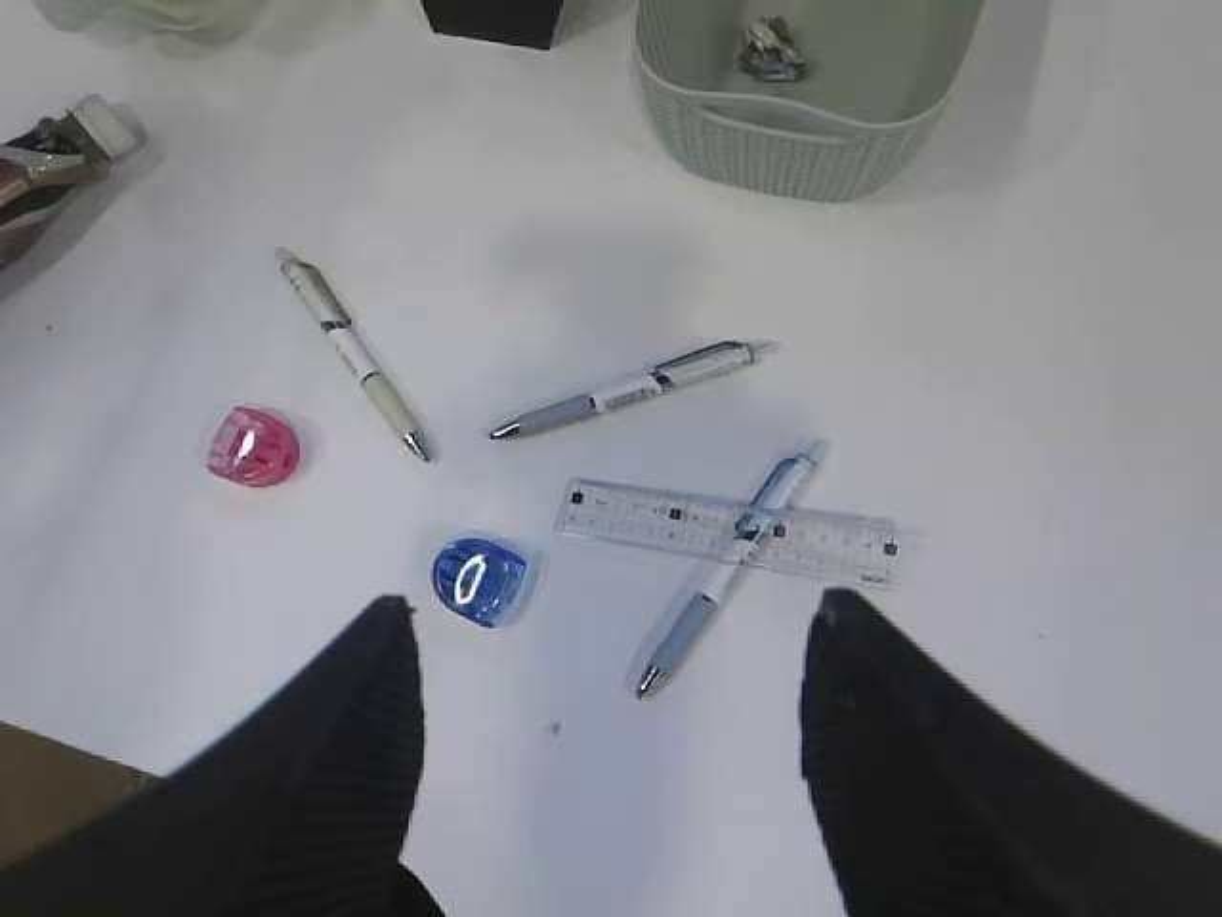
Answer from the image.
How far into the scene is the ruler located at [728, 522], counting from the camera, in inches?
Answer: roughly 17.6 in
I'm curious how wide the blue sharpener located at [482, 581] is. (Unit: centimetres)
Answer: roughly 4.7 cm
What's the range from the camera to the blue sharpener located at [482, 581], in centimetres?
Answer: roughly 43.5 cm
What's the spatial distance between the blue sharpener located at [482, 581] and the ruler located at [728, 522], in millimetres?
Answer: roughly 119 mm
